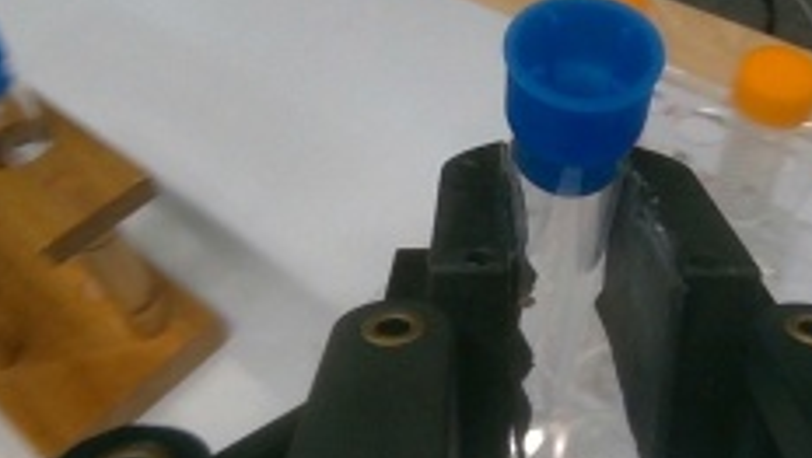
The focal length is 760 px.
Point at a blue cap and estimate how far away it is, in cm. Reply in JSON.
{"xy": [586, 57], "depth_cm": 6.7}
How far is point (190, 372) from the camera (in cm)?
27.0
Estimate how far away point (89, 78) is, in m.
0.395
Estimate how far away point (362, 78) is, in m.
0.389
